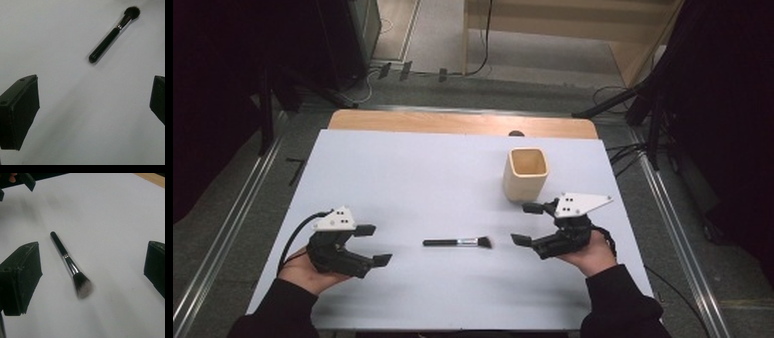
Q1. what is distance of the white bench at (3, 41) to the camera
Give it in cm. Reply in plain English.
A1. I'd say 18.9 cm.

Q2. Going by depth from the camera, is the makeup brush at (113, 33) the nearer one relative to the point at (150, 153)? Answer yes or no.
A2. no

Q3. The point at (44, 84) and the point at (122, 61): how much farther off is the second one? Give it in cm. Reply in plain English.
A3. The point at (122, 61) is 4.2 cm farther back.

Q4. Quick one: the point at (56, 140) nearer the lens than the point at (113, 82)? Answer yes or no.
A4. yes

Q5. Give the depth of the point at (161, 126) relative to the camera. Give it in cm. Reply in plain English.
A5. 17.7 cm.

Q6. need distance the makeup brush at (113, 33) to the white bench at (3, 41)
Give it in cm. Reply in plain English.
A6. Around 15.2 cm.

